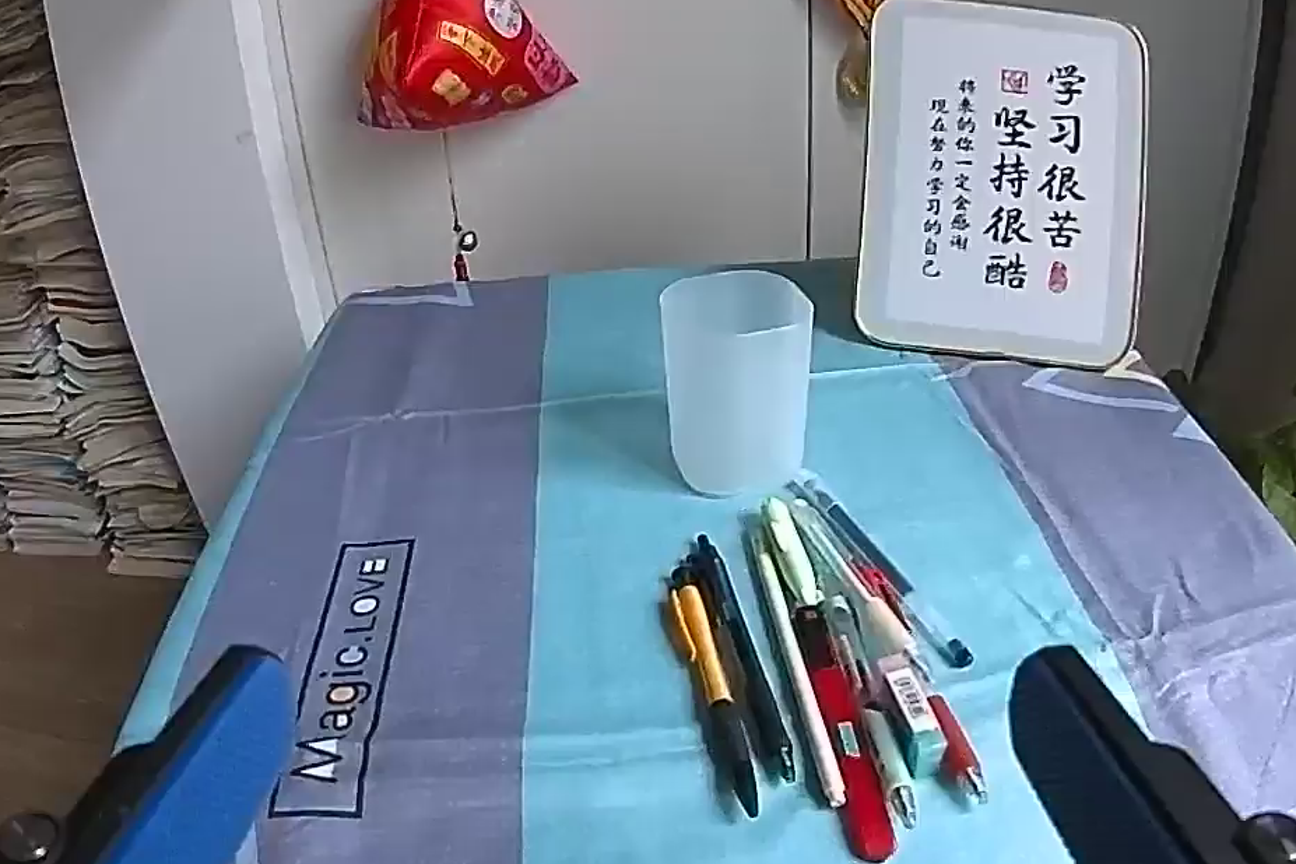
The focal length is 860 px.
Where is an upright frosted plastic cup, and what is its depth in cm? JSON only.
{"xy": [737, 385], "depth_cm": 40.2}
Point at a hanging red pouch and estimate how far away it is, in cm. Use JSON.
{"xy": [464, 35], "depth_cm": 64.2}
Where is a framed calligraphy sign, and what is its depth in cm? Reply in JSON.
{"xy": [1003, 182], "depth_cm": 51.8}
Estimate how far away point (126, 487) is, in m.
1.069
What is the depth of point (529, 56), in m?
0.709
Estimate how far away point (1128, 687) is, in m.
0.312
